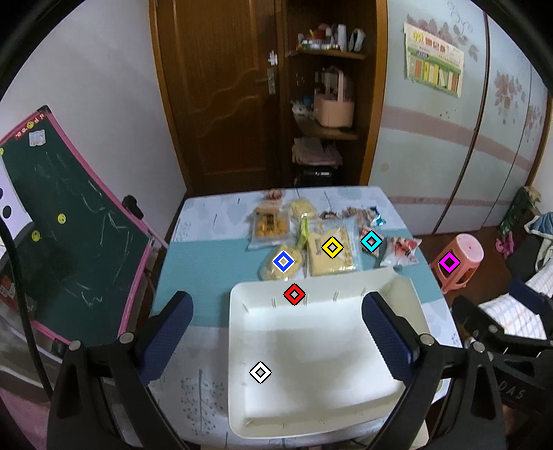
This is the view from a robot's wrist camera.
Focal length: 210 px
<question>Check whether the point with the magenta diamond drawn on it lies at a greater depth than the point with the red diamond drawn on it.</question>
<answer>yes</answer>
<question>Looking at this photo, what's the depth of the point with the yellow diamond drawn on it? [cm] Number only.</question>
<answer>44.7</answer>
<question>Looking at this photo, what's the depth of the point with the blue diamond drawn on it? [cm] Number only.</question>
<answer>43.8</answer>
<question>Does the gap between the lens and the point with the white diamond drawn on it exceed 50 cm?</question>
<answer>no</answer>
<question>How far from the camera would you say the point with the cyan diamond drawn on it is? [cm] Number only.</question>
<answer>46.9</answer>
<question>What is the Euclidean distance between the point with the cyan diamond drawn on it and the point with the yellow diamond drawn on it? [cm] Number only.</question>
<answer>10.7</answer>
